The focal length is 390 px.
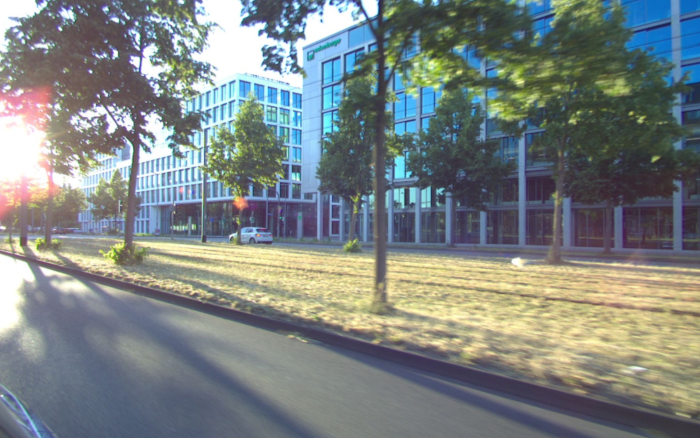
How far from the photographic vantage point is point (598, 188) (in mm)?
23013

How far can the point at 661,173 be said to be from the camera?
84.5ft

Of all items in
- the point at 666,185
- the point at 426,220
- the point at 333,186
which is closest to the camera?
the point at 666,185

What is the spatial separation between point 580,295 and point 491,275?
10.4 feet

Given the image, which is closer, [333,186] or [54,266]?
[54,266]

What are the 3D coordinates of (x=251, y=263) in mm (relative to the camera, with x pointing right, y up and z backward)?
(-3540, -1562, -14070)

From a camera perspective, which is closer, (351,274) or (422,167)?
(351,274)

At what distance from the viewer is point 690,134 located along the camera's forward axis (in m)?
12.6

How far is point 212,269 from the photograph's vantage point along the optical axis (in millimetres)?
12624

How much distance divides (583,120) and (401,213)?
111 ft

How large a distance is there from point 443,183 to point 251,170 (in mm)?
14404

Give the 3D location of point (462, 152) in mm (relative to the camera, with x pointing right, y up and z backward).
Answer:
(8107, 4641, -28614)

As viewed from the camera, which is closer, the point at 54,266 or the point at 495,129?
the point at 54,266

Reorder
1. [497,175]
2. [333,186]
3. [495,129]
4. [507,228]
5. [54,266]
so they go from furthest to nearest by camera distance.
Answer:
[507,228] → [333,186] → [497,175] → [495,129] → [54,266]

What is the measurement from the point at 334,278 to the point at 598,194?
20.2 meters

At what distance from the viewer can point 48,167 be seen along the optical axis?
1835 centimetres

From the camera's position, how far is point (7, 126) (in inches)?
645

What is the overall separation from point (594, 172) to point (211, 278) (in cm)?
2226

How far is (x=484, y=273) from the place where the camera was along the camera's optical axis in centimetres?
1161

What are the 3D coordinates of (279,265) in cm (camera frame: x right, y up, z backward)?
(-243, -154, -1351)

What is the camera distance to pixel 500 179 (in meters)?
30.6

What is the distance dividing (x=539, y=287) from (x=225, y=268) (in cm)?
893

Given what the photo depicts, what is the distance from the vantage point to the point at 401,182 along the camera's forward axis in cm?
4660
